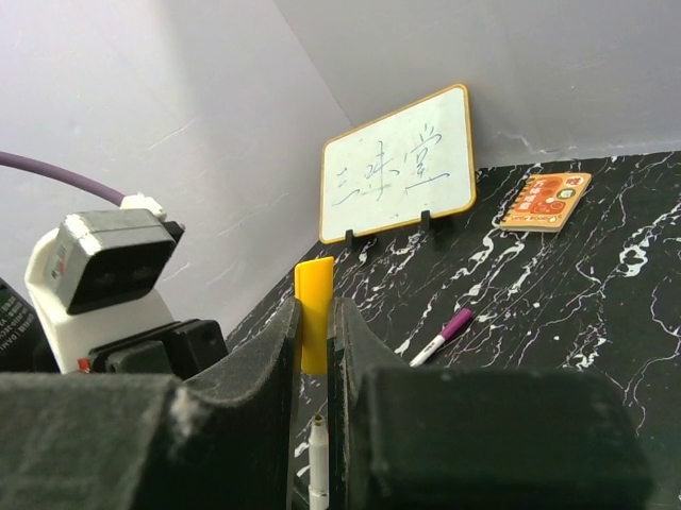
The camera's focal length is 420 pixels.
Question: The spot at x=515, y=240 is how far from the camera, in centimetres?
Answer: 51.6 centimetres

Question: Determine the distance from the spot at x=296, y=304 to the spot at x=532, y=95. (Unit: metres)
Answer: 0.581 metres

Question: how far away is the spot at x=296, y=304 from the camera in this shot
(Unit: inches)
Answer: 5.2 inches

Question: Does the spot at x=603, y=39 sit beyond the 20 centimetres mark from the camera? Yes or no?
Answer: Yes

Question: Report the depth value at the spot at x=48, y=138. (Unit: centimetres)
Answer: 62.1 centimetres

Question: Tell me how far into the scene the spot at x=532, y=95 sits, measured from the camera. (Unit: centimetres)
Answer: 57.9 centimetres

